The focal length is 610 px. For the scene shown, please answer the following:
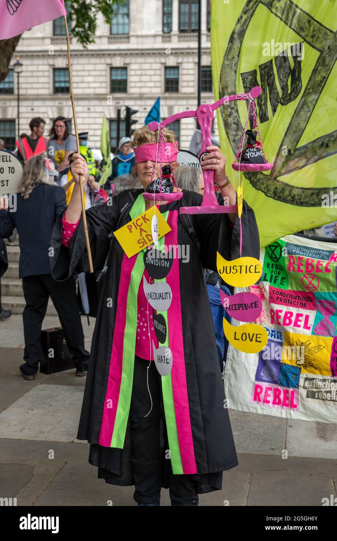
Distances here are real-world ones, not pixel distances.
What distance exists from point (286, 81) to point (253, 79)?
8.4 inches

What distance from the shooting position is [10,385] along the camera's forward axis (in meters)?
5.62

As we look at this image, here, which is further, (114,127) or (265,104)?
(114,127)

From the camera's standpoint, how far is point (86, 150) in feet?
33.9

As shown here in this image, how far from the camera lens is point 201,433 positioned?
293 cm

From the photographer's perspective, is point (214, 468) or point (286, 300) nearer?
point (214, 468)

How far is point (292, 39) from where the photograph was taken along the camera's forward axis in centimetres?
363

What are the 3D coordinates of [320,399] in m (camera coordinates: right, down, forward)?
(1.03, 0.88, 4.14)

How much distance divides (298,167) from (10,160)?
5.00 meters

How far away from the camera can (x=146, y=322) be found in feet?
9.88

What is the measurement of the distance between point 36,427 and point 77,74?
36.6 meters

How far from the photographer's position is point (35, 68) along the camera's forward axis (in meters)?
39.0

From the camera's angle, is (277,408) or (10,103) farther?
(10,103)

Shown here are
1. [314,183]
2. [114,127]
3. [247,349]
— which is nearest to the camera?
[247,349]

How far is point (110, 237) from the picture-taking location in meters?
3.15

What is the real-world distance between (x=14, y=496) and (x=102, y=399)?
92cm

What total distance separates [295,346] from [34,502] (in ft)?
6.55

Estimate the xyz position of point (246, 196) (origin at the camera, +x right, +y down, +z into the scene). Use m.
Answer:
(0.50, -0.47, 3.89)

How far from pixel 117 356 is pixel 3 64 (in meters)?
12.4

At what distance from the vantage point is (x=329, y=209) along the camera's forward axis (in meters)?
3.53

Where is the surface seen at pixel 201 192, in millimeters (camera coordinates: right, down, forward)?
(235, -555, 4359)

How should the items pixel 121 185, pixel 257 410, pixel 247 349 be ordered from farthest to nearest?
pixel 121 185
pixel 257 410
pixel 247 349

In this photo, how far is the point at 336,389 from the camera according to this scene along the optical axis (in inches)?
163
